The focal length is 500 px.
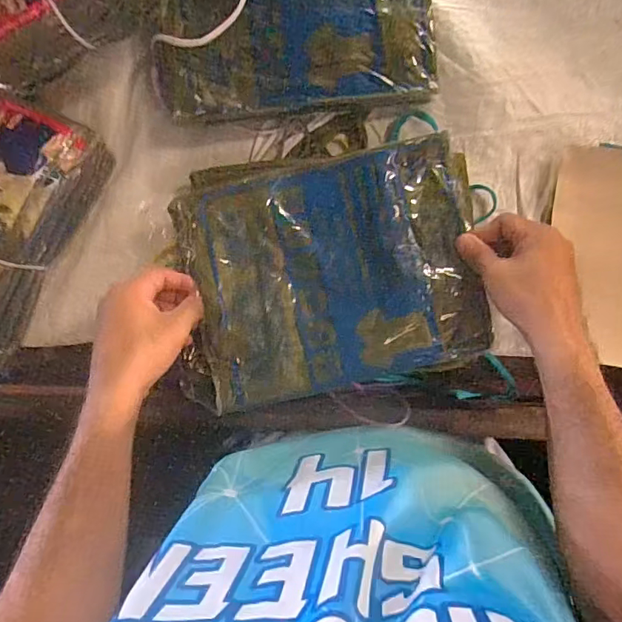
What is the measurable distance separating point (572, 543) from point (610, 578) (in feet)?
0.109

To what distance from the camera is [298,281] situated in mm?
479

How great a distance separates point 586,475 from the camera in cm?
38.1

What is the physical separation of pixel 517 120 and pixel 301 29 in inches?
9.43

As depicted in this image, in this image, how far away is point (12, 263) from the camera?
491 millimetres

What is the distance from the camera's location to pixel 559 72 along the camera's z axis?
0.525 metres

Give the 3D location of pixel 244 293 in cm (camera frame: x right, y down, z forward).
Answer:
(-6.3, -1.6, 47.4)

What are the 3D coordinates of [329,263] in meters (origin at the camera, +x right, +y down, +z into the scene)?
(0.018, -0.046, 0.479)

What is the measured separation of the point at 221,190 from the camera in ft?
1.585

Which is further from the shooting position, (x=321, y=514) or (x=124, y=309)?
(x=124, y=309)

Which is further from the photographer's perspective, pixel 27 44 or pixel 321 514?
pixel 27 44

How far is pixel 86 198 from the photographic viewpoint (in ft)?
1.812

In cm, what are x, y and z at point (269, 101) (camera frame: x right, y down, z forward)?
(-4.3, -21.8, 52.2)

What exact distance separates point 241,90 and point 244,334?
25.3 centimetres

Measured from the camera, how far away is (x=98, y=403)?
15.20 inches

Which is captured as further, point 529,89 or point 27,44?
point 529,89

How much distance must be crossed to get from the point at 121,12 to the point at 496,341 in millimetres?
484

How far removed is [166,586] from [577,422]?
1.026 ft

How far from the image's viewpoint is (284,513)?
358 mm

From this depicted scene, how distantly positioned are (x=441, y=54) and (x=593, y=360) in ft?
1.131

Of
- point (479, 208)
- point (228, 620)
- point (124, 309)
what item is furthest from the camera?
point (479, 208)

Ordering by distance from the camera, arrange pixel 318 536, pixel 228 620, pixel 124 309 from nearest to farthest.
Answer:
pixel 228 620, pixel 318 536, pixel 124 309

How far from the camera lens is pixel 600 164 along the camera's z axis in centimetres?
50.4
